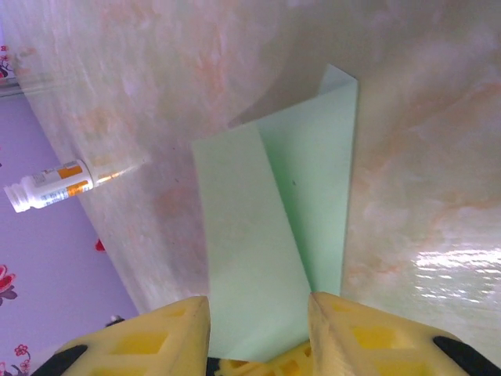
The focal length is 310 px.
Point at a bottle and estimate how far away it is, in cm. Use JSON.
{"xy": [41, 189], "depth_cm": 43.5}
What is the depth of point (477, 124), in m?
0.091
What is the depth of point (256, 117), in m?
0.158
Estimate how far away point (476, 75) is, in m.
0.086
